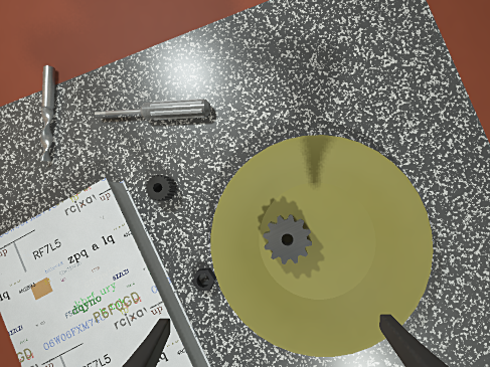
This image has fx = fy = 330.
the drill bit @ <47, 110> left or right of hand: left
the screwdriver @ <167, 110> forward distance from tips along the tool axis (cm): 12.6
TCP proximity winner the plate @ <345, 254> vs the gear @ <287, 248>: gear
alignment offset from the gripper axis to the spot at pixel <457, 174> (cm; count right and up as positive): (15.0, 6.2)
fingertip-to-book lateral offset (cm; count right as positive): -13.5
